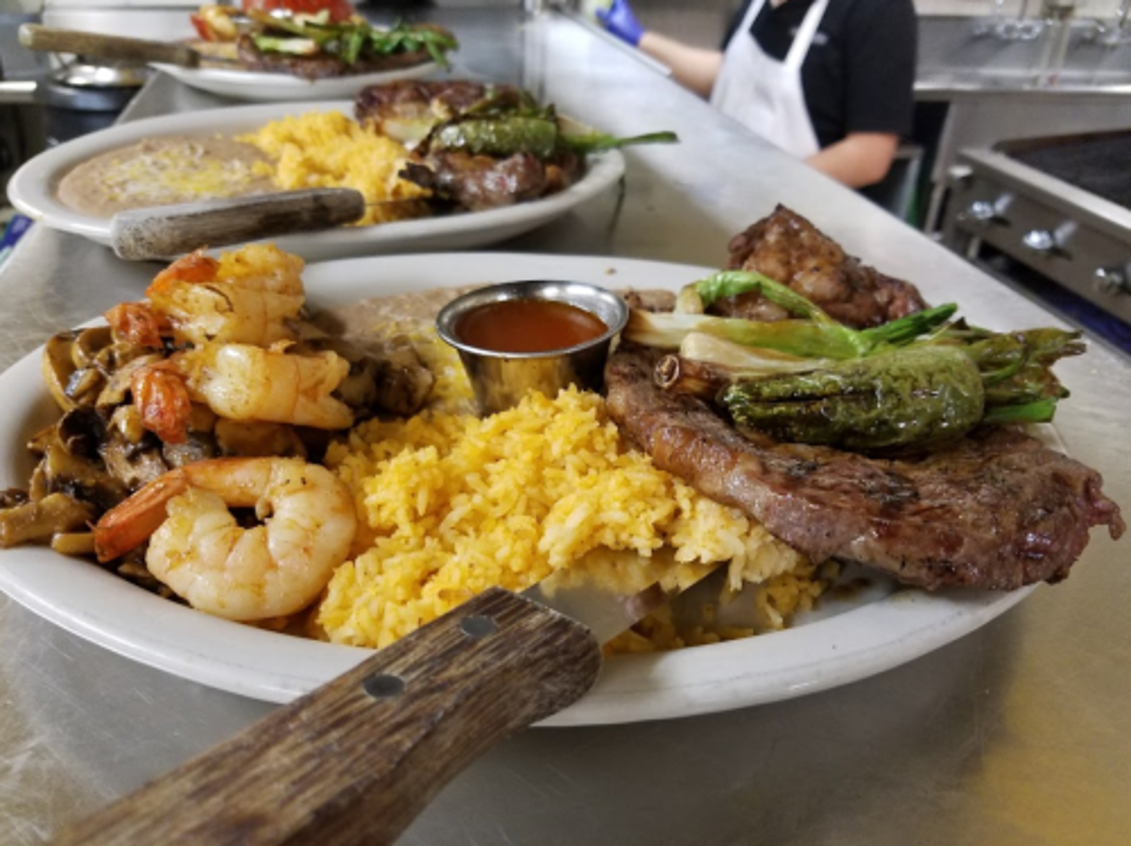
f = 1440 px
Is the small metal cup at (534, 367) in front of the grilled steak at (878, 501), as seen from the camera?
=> no
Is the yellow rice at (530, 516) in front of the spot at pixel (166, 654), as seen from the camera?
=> no
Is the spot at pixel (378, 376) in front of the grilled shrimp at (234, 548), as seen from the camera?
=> no
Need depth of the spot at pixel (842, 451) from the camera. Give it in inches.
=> 17.9in
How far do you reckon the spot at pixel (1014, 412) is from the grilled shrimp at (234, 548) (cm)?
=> 25.5cm
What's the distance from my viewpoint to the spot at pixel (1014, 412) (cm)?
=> 47.5cm
